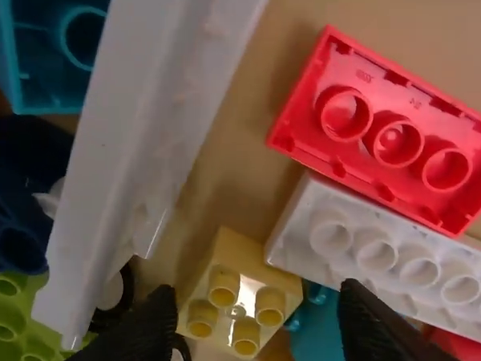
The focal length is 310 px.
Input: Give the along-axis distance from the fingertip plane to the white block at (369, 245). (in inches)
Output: 0.3 in or so.
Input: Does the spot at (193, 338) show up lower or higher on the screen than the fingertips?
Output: In the photo, the spot at (193, 338) appears lower than the fingertips.
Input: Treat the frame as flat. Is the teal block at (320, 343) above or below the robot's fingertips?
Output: The teal block at (320, 343) appears below the robot's fingertips in the frame.
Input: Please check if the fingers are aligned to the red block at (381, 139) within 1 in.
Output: no
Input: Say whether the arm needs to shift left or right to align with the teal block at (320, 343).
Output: My answer: right.
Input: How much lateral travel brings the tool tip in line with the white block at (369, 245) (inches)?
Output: Best guess: 1.3 in right.
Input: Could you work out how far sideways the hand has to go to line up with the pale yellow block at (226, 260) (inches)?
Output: I'd say 0.4 in left.
